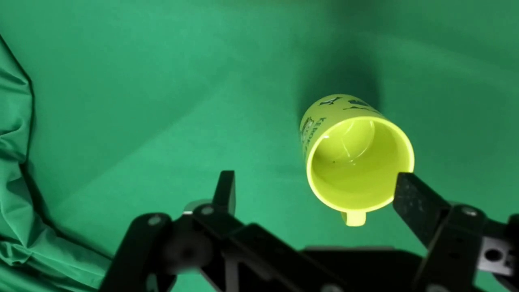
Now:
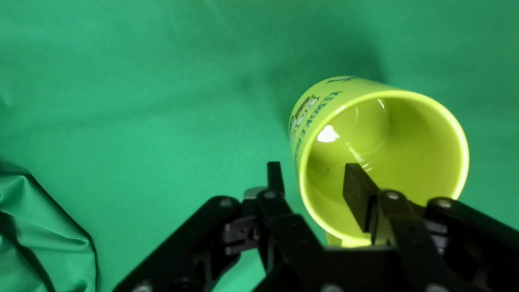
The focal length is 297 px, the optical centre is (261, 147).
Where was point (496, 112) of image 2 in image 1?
[375, 29]
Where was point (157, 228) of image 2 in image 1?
[88, 83]
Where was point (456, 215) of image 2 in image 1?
on the gripper
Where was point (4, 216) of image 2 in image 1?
out of view
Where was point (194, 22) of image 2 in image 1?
out of view
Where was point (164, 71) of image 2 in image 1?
out of view
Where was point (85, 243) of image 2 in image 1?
[24, 84]
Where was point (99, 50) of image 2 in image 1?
out of view
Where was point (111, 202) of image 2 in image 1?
[52, 50]
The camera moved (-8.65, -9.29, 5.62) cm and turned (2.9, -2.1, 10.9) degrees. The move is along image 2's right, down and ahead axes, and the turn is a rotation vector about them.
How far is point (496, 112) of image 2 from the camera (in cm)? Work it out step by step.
Match in image 1: (375, 29)
Lens distortion: small
Corrected for the turn = (375, 29) rotated by (-2.9, 2.1, -10.9) degrees = (362, 24)
Shift in x = 362 − 496 = -134 px
Pixels from centre = 362 − 261 = 101 px
Depth = (focal length × move right − pixels from centre × move ahead) ÷ shift = (297 × (-8.65) − 101 × 5.62) ÷ (-134) = (-2569.05 − 567.62) ÷ (-134) = -3136.67 ÷ (-134) = 23.4 cm
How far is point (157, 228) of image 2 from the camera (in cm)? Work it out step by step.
Match in image 1: (88, 83)
Lens distortion: small
Corrected for the turn = (88, 83) rotated by (-2.9, 2.1, -10.9) degrees = (96, 131)
Shift in y = 131 − 228 = -97 px
Pixels from centre = 131 − 147 = -16 px
Depth = (focal length × move down − pixels from centre × move ahead) ÷ shift = (297 × (-9.29) − (-16) × 5.62) ÷ (-97) = (-2759.13 − (-89.92)) ÷ (-97) = -2669.21 ÷ (-97) = 27.5 cm
